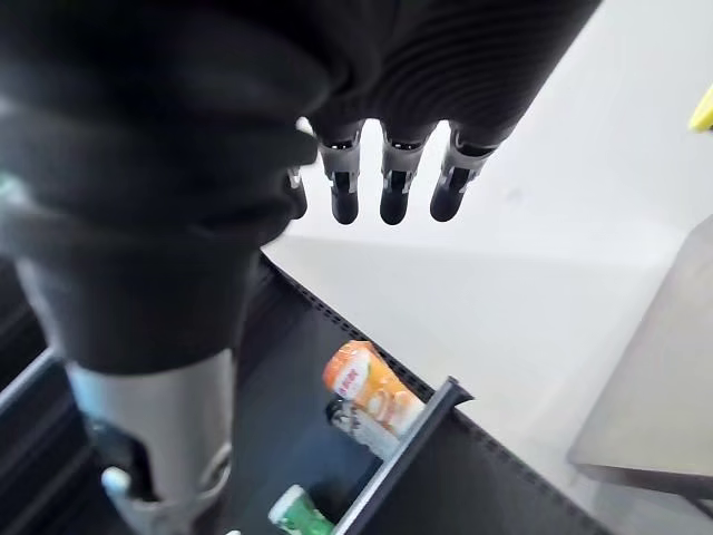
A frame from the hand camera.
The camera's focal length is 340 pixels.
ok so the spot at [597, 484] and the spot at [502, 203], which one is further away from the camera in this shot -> The spot at [502, 203], I'd say.
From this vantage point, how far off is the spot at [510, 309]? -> The depth is 26.3 in.
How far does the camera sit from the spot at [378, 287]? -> Depth: 28.1 in.
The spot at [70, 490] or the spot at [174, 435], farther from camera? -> The spot at [70, 490] is farther.
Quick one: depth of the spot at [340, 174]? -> About 6.1 in.
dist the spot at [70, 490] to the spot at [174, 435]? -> Close to 28.7 in.
